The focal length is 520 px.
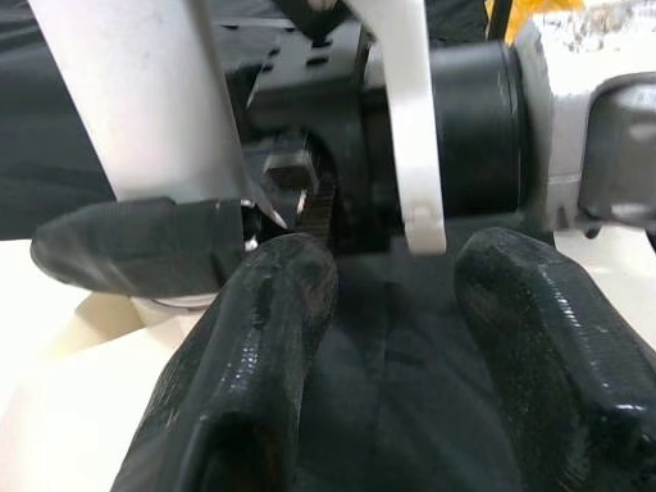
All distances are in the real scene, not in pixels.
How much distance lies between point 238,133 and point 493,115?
0.072m

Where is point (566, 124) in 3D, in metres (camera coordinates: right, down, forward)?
(0.048, -0.024, 0.101)

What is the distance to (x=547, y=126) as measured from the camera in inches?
4.08

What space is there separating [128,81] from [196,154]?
0.023m

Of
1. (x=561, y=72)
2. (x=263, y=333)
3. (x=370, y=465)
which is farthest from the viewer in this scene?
(x=370, y=465)

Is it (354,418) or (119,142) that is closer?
(119,142)

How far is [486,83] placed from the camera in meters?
0.109

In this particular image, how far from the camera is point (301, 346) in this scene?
0.073 metres

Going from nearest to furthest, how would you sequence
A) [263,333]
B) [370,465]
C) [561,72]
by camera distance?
1. [263,333]
2. [561,72]
3. [370,465]

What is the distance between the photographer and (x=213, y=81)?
128mm

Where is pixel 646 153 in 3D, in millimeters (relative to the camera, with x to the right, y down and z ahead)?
(64, -19, 101)

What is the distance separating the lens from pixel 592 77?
97 millimetres

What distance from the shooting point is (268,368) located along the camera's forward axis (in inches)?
2.45

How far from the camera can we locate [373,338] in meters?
0.192

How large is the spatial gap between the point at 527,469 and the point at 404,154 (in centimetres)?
6.1

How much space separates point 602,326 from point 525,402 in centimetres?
1.5

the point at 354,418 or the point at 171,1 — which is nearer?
the point at 171,1

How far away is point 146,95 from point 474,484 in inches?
5.70

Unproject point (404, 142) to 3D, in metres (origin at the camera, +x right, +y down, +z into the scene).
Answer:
(0.015, -0.020, 0.102)

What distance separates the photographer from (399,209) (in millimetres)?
124

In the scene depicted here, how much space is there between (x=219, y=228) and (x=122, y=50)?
0.146ft

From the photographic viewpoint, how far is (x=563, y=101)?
9.9cm

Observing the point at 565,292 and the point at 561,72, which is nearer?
the point at 565,292
